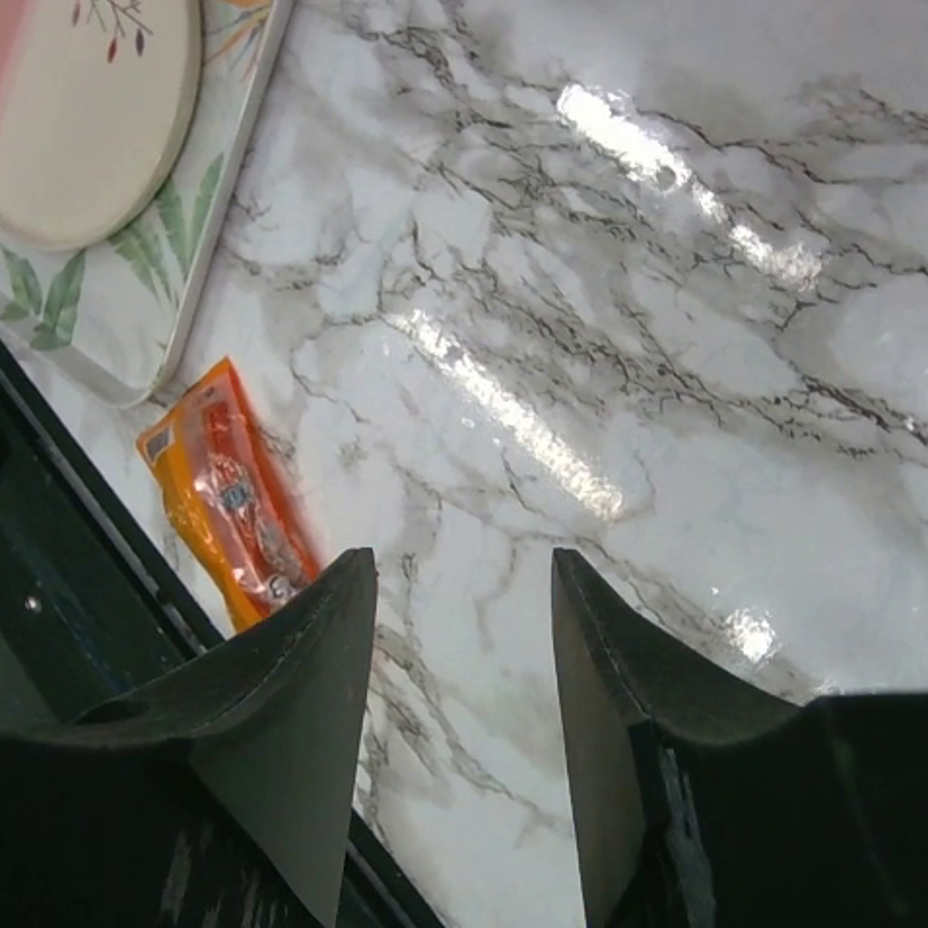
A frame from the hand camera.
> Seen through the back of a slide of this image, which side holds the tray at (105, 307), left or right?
right
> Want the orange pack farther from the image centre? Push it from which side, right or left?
right
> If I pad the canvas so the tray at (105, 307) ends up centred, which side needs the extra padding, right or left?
left
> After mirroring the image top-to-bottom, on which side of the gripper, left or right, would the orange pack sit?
left
